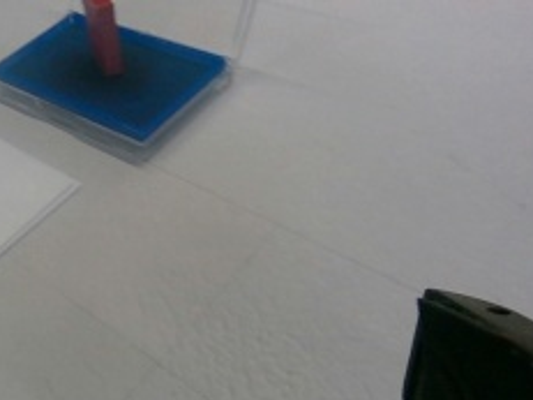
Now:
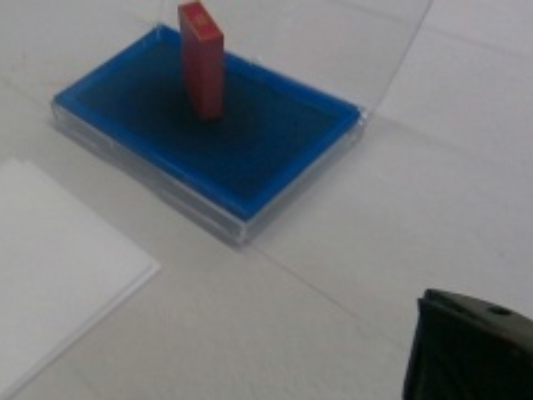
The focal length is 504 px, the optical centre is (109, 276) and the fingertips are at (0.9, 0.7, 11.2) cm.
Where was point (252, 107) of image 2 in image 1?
[145, 64]
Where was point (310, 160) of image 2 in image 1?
[190, 96]
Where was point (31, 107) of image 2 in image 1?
out of view
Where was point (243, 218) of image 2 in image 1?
[140, 139]
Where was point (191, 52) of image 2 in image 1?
[91, 22]
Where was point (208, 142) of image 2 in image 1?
[113, 91]
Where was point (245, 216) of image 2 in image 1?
[142, 137]
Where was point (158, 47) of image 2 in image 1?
[70, 29]
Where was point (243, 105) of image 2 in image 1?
[138, 63]
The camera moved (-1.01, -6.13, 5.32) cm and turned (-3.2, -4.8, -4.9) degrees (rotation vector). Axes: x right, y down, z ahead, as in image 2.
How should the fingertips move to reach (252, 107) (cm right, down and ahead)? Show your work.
Match in image 1: (145, 64)
Lens distortion: small
Corrected for the turn = (145, 64) rotated by (3.2, 4.8, 4.9) degrees = (209, 33)
Parallax in y = 33 − 107 = -74 px
Pixels from centre = 33 − 276 = -243 px
Depth = (focal length × move down − pixels from centre × move ahead) ÷ parallax = (504 × (-6.13) − (-243) × 5.32) ÷ (-74) = (-3089.52 − (-1292.76)) ÷ (-74) = -1796.76 ÷ (-74) = 24.3 cm
Right of the camera = (x − centre x) × depth ÷ focal length = (252 − 109) × 24.3 ÷ 504 = 6.9 cm
Down from the camera = (y − centre y) × depth ÷ focal length = (107 − 276) × 24.3 ÷ 504 = -8.1 cm
From the fingertips = (right, down, depth) − fingertips = (6.9, -8.1, 24.3) − (0.9, 0.7, 11.2) = (6.0, -8.8, 13.1) cm
Would closing now pinch that exact spot? no
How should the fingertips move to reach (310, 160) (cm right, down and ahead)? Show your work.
Match in image 1: (190, 96)
Lens distortion: small
Corrected for the turn = (190, 96) rotated by (3.2, 4.8, 4.9) degrees = (253, 70)
Parallax in y = 70 − 160 = -90 px
Pixels from centre = 70 − 276 = -206 px
Depth = (focal length × move down − pixels from centre × move ahead) ÷ parallax = (504 × (-6.13) − (-206) × 5.32) ÷ (-90) = (-3089.52 − (-1095.92)) ÷ (-90) = -1993.6 ÷ (-90) = 22.2 cm
Right of the camera = (x − centre x) × depth ÷ focal length = (310 − 109) × 22.2 ÷ 504 = 8.9 cm
Down from the camera = (y − centre y) × depth ÷ focal length = (160 − 276) × 22.2 ÷ 504 = -5.1 cm
From the fingertips = (right, down, depth) − fingertips = (8.9, -5.1, 22.2) − (0.9, 0.7, 11.2) = (8.0, -5.8, 11.0) cm
Would closing now pinch that exact spot? no
